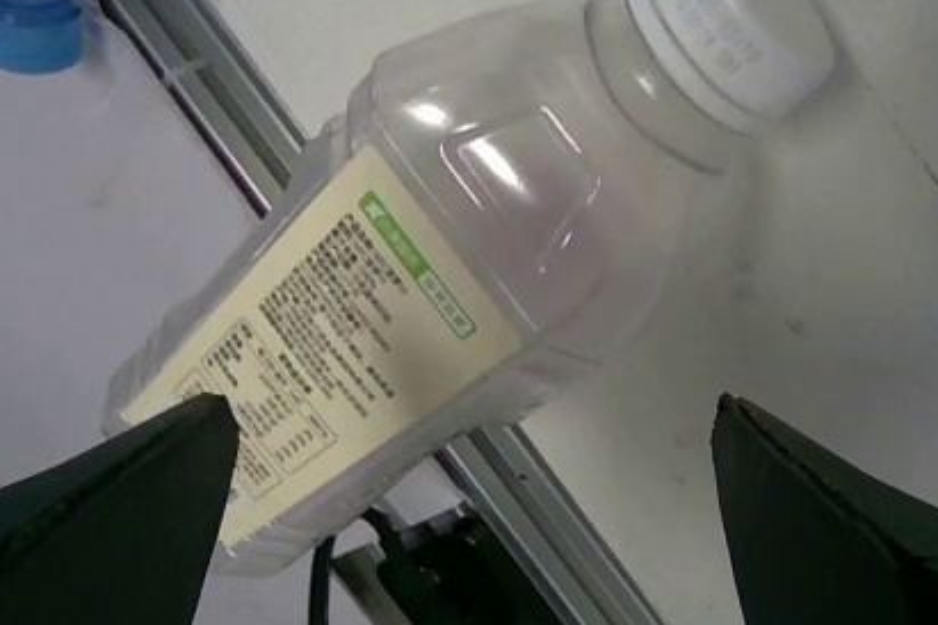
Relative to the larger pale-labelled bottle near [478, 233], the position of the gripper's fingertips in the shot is lower.
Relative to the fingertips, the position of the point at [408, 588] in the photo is lower.
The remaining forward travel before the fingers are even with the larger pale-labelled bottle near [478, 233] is 4.2 cm.
